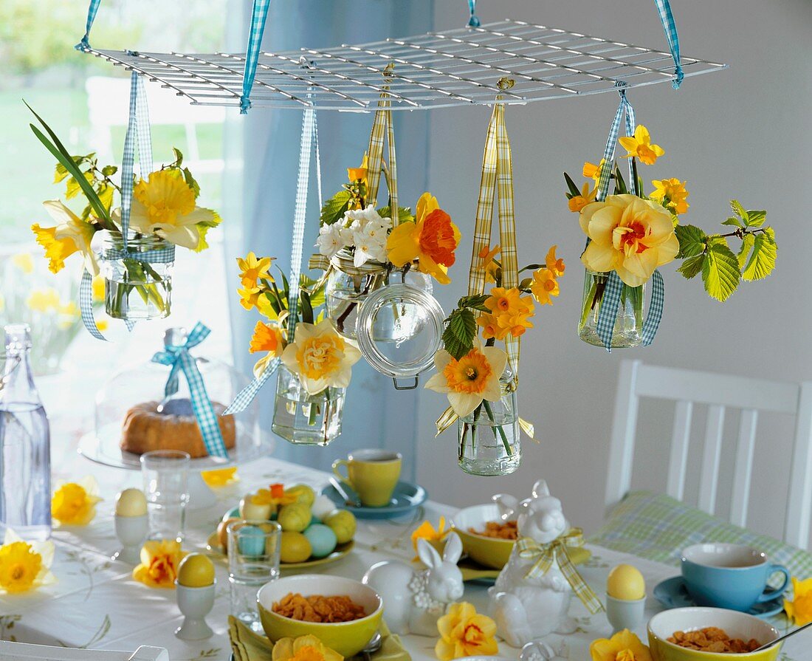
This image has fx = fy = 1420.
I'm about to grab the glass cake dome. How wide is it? 0.8 ft.
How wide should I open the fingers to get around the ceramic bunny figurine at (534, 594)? 0.3 ft.
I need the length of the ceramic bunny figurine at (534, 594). 0.6 ft.
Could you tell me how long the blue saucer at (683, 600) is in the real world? 0.5 ft.
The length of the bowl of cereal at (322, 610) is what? 0.5 ft.
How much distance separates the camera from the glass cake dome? 7.0 ft.
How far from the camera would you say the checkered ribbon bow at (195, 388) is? 6.7 ft.
